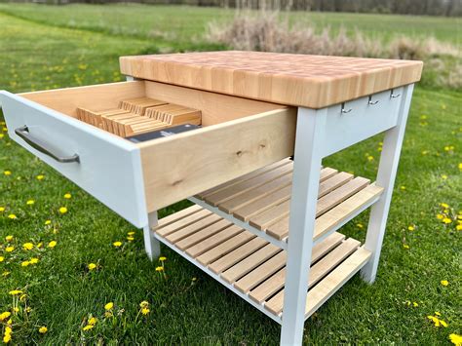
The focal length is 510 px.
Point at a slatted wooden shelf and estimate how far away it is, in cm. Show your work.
Location: (257, 258)
Opposite edges: (154, 231), (347, 280)
Size in pixels = sqrt((347 - 154)^2 + (280 - 231)^2) = 199 px
Physical size: about 73.1 cm
Distance = focal length * physical size / size in pixels = 510 * 73.1 / 199 = 187.3 cm
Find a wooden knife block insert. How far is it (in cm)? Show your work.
Location: (139, 116)
Opposite edges: (77, 118), (200, 114)
Size in pixels = sqrt((200 - 77)^2 + (118 - 114)^2) = 123 px
Physical size: about 36.6 cm
Distance = focal length * physical size / size in pixels = 510 * 36.6 / 123 = 151.8 cm
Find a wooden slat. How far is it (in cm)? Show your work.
Location: (268, 199)
Opposite edges: (224, 211), (336, 171)
Size in pixels = sqrt((336 - 224)^2 + (211 - 171)^2) = 119 px
Physical size: about 37.9 cm
Distance = focal length * physical size / size in pixels = 510 * 37.9 / 119 = 162.4 cm
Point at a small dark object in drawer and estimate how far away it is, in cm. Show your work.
Location: (162, 133)
Opposite edges: (126, 138), (199, 126)
Size in pixels = sqrt((199 - 126)^2 + (138 - 126)^2) = 74 px
Physical size: about 19.4 cm
Distance = focal length * physical size / size in pixels = 510 * 19.4 / 74 = 133.7 cm
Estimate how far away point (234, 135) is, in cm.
119.1
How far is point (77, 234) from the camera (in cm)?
224.4
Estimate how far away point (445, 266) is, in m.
2.094
